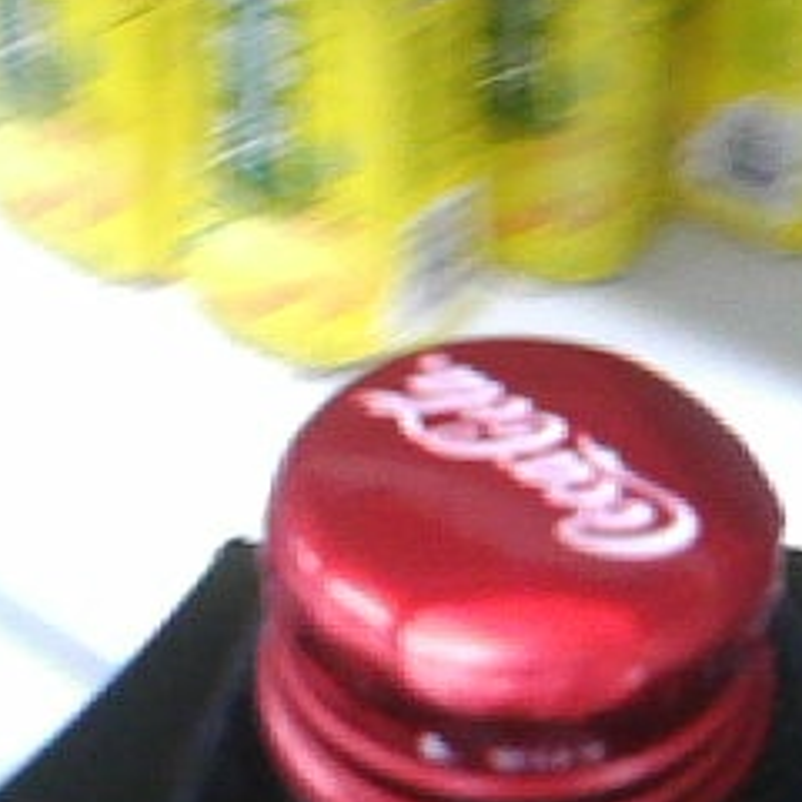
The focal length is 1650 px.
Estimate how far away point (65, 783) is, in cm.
8.1
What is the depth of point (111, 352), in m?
0.387
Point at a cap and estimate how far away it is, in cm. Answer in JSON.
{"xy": [519, 539], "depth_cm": 8.3}
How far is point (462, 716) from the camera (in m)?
0.076
